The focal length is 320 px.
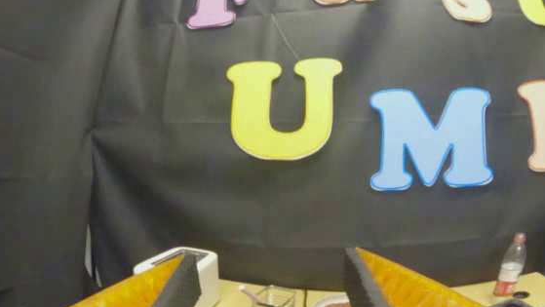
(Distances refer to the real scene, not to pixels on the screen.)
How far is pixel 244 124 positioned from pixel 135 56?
58.4 centimetres

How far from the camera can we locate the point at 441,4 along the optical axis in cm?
85.9

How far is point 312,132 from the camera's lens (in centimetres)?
93.6

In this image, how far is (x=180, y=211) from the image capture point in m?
1.014

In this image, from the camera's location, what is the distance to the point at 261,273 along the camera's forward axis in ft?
3.066

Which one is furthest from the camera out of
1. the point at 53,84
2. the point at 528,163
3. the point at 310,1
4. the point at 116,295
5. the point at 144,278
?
the point at 310,1

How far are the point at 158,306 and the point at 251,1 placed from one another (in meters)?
1.174

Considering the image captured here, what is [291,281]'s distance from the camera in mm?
910

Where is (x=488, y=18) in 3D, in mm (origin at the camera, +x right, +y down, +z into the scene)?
(780, -513, 809)

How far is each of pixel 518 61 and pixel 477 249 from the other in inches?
28.07

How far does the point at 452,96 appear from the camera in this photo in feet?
2.748

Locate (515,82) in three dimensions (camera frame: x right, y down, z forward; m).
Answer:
(0.810, -0.235, 0.779)

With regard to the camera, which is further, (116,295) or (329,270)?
(329,270)

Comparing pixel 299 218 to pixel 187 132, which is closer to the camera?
pixel 299 218

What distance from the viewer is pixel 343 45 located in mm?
937

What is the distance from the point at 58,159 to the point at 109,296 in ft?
3.344

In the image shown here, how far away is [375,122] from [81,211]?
1.065 m

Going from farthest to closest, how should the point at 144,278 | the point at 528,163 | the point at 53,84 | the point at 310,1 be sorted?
the point at 310,1, the point at 53,84, the point at 528,163, the point at 144,278

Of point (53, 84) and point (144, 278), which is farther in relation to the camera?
point (53, 84)

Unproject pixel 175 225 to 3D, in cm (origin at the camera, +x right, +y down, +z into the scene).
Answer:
(-32.7, 28.8, 101.4)

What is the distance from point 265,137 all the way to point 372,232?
1.525 feet

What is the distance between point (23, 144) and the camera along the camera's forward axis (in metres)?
0.735

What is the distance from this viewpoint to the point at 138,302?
4.05 inches
